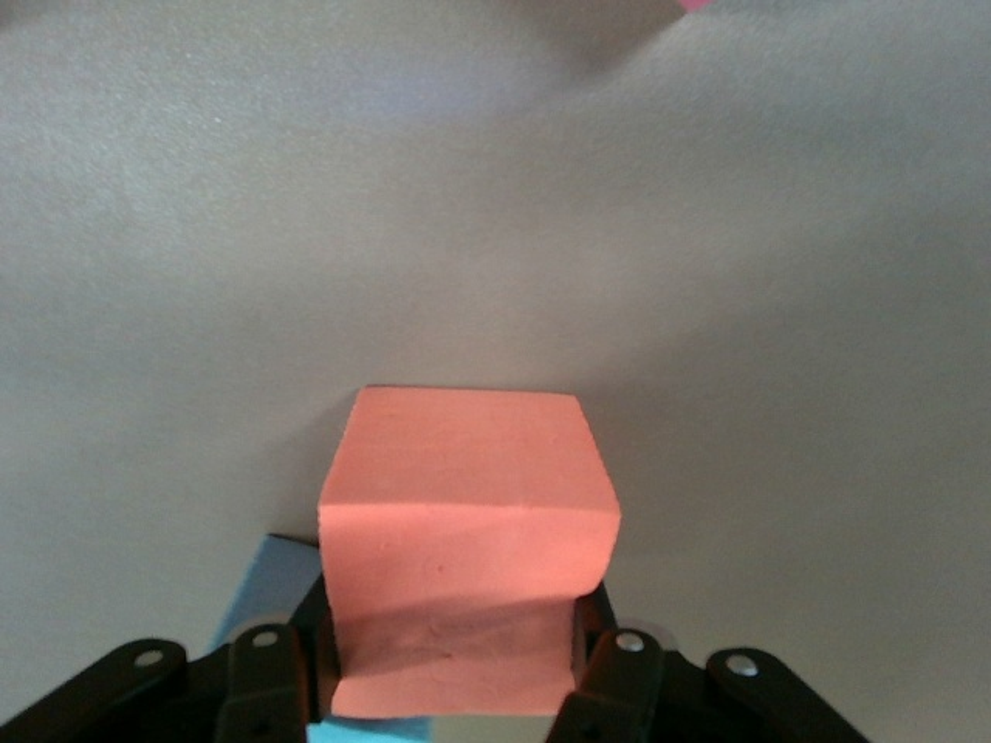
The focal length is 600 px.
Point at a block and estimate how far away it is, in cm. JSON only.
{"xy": [469, 510], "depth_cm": 11.9}
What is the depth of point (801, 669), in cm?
22.1
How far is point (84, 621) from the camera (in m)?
0.198
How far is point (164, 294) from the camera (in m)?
0.159
